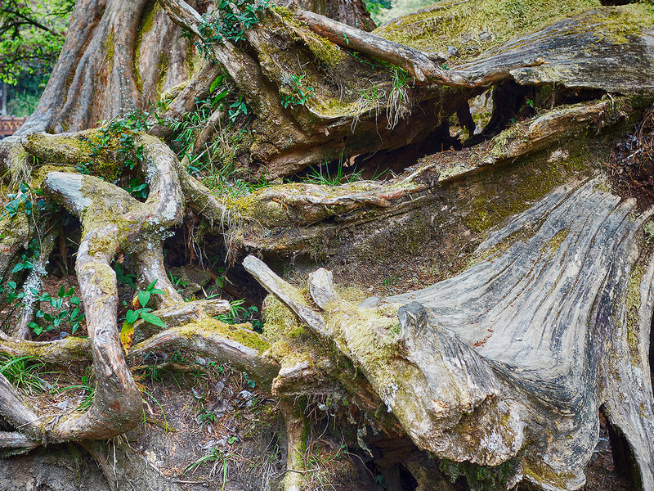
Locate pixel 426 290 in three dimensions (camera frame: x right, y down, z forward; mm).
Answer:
(731, 334, 3307)

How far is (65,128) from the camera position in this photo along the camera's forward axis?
4.88 metres

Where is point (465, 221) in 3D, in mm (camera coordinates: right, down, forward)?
(1183, -207, 3842)

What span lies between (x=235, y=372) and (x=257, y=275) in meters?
0.85

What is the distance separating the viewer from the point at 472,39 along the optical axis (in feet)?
14.4

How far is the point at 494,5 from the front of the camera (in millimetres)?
4602

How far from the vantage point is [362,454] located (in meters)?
3.51

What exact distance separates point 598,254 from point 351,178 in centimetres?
214

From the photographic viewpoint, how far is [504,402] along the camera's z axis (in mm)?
2330

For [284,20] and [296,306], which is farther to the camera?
[284,20]

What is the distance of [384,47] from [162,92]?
2689 mm

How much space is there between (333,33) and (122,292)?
2.93m

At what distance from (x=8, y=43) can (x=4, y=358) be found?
7753 millimetres

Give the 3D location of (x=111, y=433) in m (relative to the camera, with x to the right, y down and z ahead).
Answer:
(-1.34, 1.17, 2.75)

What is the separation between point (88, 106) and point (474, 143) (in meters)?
4.28

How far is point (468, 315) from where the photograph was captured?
3060 mm

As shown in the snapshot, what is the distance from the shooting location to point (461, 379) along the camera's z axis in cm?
220

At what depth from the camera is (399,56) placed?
3828 millimetres

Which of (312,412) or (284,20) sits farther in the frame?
(284,20)

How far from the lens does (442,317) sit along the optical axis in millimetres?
2977
